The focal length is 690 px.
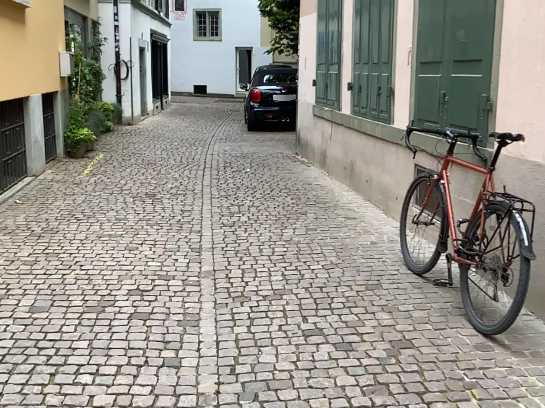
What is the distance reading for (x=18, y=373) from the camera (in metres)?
3.24

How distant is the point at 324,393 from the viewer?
3.13 m

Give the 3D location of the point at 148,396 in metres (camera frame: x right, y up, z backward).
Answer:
(-0.55, -0.86, -3.08)

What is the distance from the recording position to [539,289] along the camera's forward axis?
3.90 meters

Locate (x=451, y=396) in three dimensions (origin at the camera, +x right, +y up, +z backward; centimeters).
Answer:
(79, -85, -308)

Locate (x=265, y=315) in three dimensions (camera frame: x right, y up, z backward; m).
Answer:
(-0.04, -0.66, -4.09)

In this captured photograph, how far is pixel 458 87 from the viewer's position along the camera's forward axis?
4.91 m

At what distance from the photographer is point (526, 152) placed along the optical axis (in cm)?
403

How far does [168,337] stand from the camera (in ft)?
12.2

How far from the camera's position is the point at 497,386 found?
10.4 ft

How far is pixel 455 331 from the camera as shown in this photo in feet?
12.5

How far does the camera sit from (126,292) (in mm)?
4412
